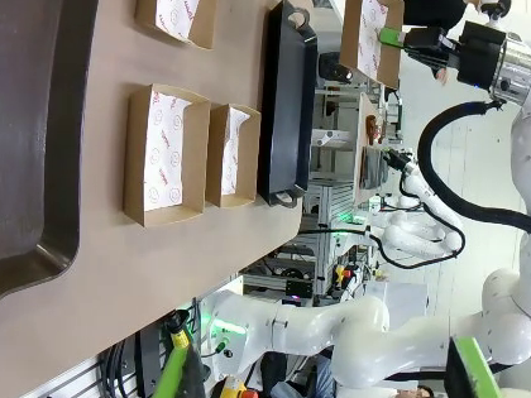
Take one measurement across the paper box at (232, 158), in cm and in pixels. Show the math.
Physical span ≈ 15.4 cm
Edges: (229, 206), (236, 105)
Apparent span = √((236 − 229)² + (206 − 105)²) = 101 px
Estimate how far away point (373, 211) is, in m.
3.00
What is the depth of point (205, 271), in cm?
63.7
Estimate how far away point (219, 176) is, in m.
0.61
